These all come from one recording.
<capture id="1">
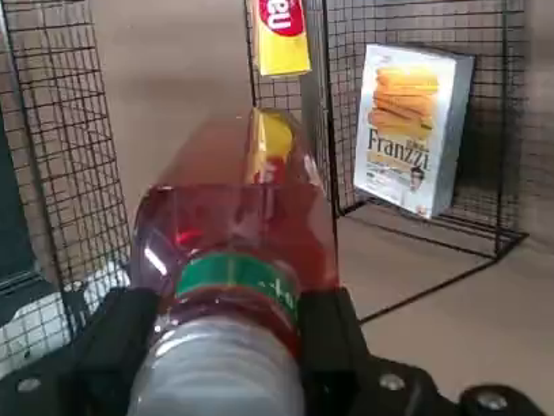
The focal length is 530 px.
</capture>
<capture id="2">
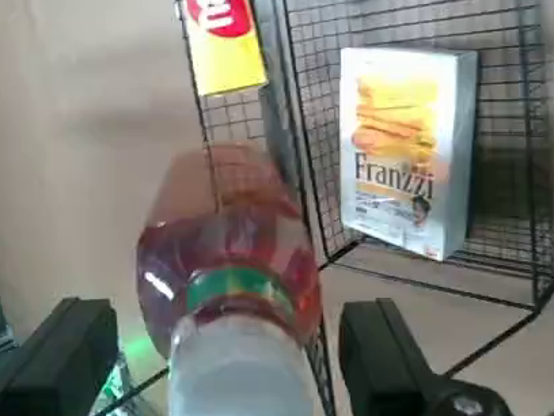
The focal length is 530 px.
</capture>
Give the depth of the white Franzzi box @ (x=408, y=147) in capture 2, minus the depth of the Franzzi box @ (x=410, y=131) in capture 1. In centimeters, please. -10.6 cm
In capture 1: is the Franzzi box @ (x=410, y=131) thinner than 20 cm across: yes
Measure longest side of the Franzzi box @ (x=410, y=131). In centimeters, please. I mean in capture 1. roughly 15.9 cm
